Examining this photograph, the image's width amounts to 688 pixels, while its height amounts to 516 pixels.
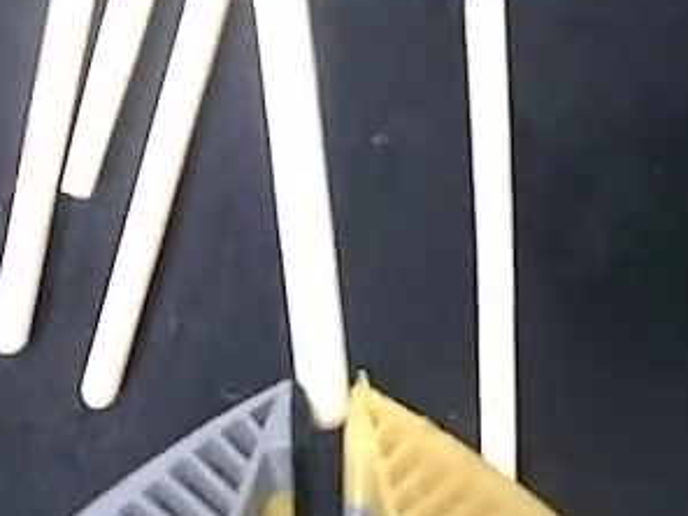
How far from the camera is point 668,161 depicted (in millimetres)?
157

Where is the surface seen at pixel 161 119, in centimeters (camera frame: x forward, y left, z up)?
(15.4, 2.7, 2.0)

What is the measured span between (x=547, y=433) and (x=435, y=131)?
0.174 ft

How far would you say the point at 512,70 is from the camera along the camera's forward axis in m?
0.153

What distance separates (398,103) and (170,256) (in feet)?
0.137

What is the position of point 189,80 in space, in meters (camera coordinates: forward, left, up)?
(0.153, 0.022, 0.026)

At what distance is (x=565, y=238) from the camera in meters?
0.161

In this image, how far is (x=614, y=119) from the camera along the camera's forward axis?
0.156m

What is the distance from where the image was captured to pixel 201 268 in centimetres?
16.2

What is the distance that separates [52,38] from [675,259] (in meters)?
0.098

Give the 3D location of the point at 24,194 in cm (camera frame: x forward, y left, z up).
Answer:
(15.7, 4.7, 0.9)

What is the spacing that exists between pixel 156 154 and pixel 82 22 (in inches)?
0.84

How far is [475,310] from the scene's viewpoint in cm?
16.4

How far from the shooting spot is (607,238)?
6.33 inches

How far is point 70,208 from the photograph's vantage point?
159mm

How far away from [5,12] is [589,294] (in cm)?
9.6

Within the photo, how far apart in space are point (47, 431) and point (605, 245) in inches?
3.66

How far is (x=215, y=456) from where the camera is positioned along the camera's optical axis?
0.119 m
